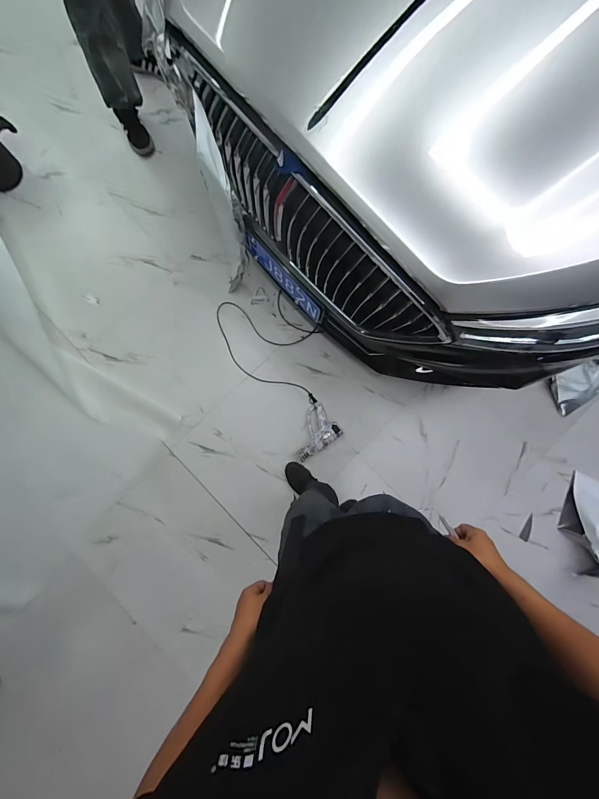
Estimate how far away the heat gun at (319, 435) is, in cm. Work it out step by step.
Endpoints: (296, 459), (338, 425)
True span ≈ 24.8 cm
Apparent span = √((338 − 296)² + (459 − 425)²) = 54 px
Focal length ≈ 330 px
Distance = focal length × true span / apparent span = 330 × 24.8 / 54 = 151.6 cm
